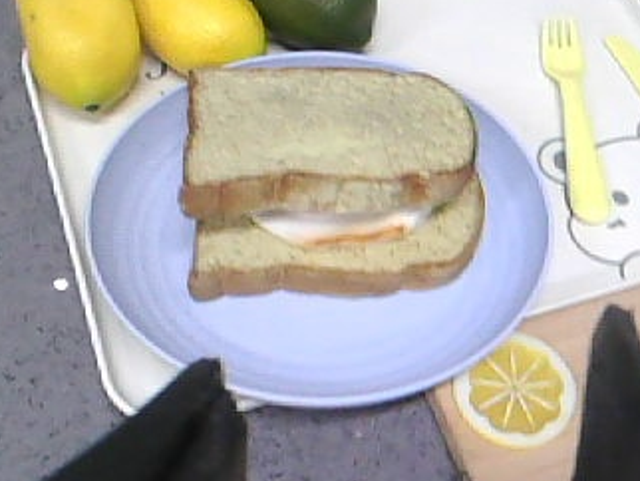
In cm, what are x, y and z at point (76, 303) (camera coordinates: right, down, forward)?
(-11.5, 3.0, 48.6)

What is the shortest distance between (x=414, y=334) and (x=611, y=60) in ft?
0.810

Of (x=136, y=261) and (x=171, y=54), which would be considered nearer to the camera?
(x=136, y=261)

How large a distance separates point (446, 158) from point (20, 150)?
229 millimetres

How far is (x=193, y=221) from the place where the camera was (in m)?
0.493

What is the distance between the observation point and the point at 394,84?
0.509 m

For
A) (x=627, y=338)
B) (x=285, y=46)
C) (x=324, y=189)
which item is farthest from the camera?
(x=285, y=46)

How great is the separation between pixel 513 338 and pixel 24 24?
294 millimetres

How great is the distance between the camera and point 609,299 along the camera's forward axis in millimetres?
479

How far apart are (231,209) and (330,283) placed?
0.198 ft

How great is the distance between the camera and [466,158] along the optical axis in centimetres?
46.0

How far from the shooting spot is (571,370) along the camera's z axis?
0.453 meters

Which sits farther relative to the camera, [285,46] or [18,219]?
[285,46]

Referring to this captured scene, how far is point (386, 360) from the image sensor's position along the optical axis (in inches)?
17.68

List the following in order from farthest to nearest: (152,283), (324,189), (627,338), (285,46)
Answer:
1. (285,46)
2. (152,283)
3. (324,189)
4. (627,338)

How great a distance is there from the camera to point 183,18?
1.737ft

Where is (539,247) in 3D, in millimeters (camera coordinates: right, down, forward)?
(107, 4, 467)

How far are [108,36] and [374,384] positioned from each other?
0.228 meters

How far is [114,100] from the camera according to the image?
534mm

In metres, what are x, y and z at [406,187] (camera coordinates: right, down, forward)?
(0.040, -0.024, 0.447)

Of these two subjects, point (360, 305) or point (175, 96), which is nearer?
point (360, 305)

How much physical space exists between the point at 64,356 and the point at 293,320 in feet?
0.345

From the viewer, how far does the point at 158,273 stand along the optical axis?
48.3cm
